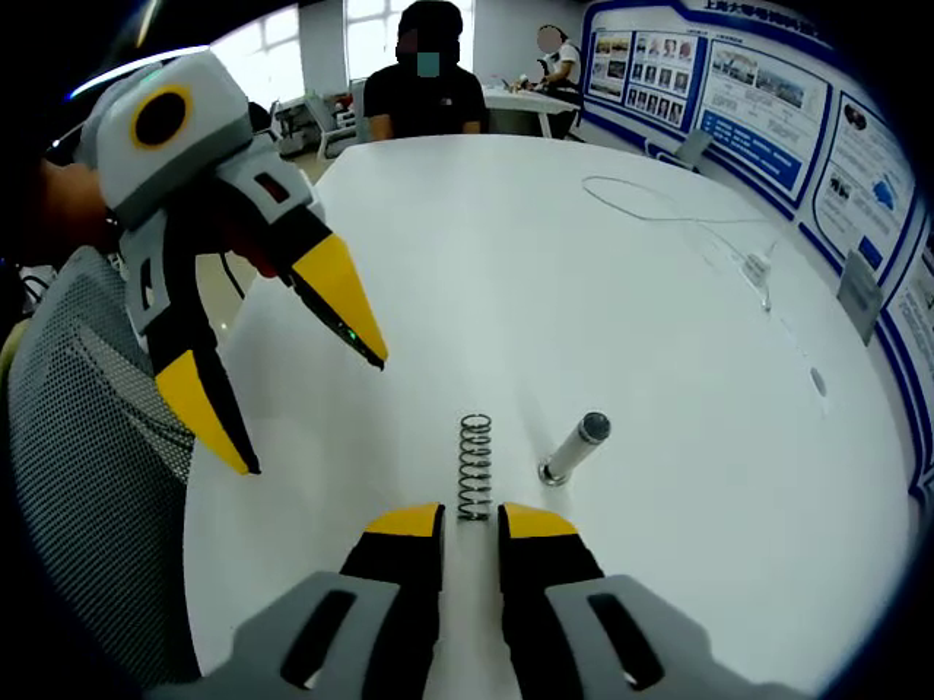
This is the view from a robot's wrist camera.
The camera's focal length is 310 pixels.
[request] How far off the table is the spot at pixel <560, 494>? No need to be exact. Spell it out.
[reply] Zero inches
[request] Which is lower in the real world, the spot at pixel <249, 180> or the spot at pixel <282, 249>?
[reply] The spot at pixel <282, 249>
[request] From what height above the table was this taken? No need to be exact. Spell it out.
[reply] Six inches
